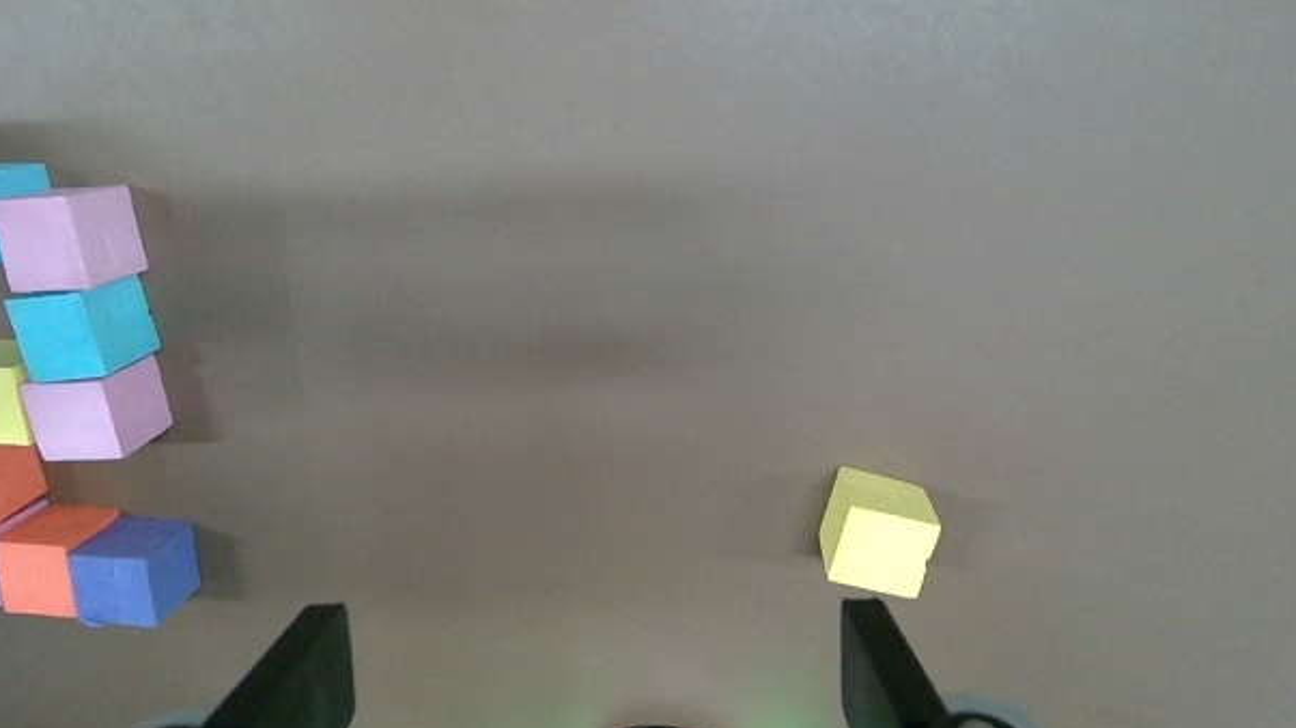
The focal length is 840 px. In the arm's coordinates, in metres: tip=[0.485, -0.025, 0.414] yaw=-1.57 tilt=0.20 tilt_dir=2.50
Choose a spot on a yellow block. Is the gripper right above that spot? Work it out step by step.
Yellow block: pixel (879, 528)
Spot straight below the gripper: (705, 229)
Error right in the image ≈ 0.119 m
Error up in the image ≈ -0.189 m
Image right, in the arm's axes = (cos(yaw), sin(yaw)) = (cos(-1.57), sin(-1.57)) = (0.001, -1.000)
Image up, in the arm's axes = (-sin(yaw), cos(yaw)) = (1.000, 0.001)
Move = error right · image right + error up · image up = 0.119 · (0.001, -1.000) + (-0.189) · (1.000, 0.001) = (-0.189, -0.119) m
Target = tip + move = (0.485, -0.025) + (-0.189, -0.119) = (0.296, -0.144) m
Distance to move = √((-0.189)² + (-0.119)²) = 0.223 m
Lined up (within 0.02 m)? 0.223 ≥ 0.02, so no
